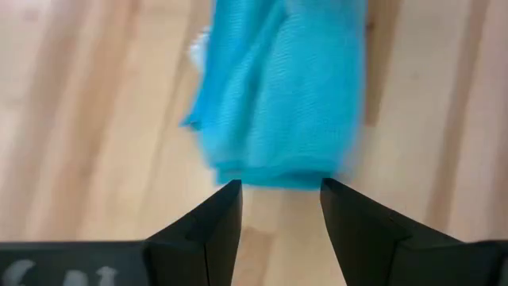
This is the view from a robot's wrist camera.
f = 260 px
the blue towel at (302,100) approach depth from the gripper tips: 2.7cm
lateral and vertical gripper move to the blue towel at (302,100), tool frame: right: 1.2cm, up: 3.4cm
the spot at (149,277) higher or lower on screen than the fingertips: lower
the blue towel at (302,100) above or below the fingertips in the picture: above
